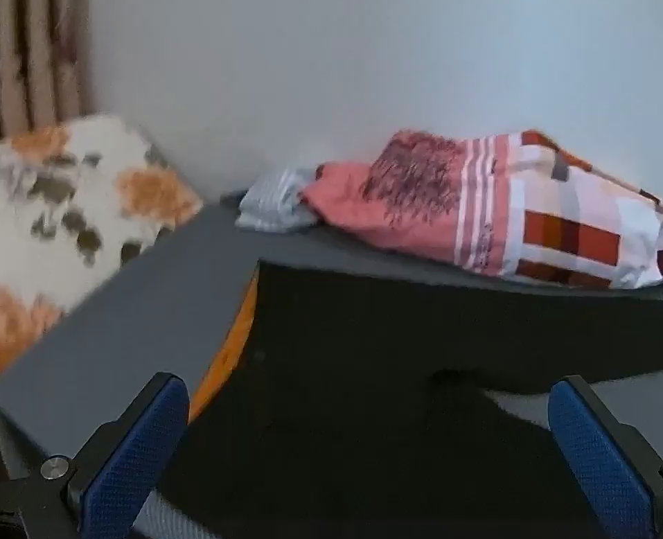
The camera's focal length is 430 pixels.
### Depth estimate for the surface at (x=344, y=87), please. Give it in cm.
72.1

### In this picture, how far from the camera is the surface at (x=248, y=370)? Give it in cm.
48.2

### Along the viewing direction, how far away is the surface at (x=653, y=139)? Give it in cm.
57.2

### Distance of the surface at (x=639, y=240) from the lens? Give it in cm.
53.2

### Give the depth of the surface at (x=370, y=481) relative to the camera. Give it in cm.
34.8

